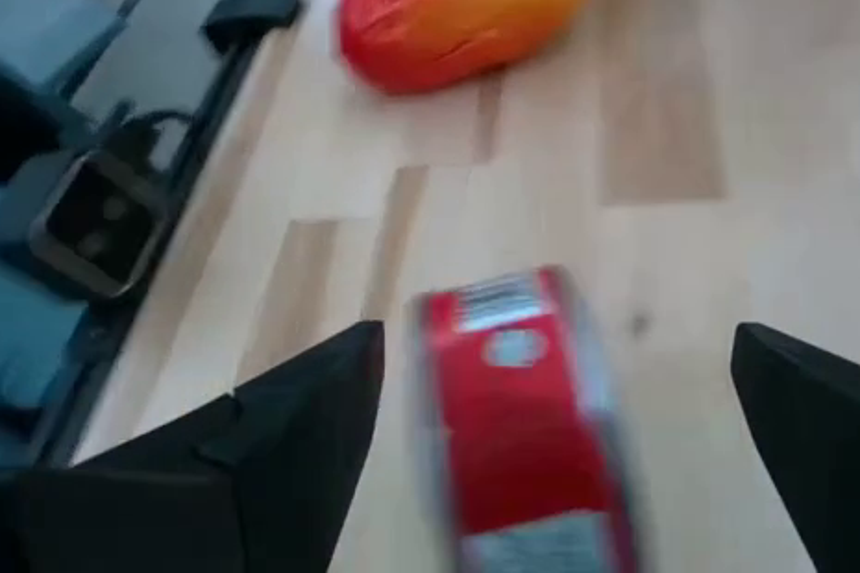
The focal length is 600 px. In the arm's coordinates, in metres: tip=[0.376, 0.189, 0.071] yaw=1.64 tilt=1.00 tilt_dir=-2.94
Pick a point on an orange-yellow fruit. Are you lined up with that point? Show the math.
Orange-yellow fruit: pixel (463, 0)
Spot straight below the gripper: (598, 472)
Gap right in the image ≈ -0.035 m
Gap up in the image ≈ 0.178 m
Image right, in the arm's axes = (cos(yaw), sin(yaw)) = (cos(1.64), sin(1.64)) = (-0.069, 0.998)
Image up, in the arm's axes = (-sin(yaw), cos(yaw)) = (-0.998, -0.069)
Move = gap right * image right + gap up * image up = -0.035 * (-0.069, 0.998) + 0.178 * (-0.998, -0.069) = (-0.175, -0.047) m
Goal = tip + move = (0.376, 0.189) + (-0.175, -0.047) = (0.201, 0.142) m
Distance to move = sqrt((-0.175)^2 + (-0.047)^2) = 0.181 m
Lined up (within 0.02 m)? 0.181 >= 0.02, so no
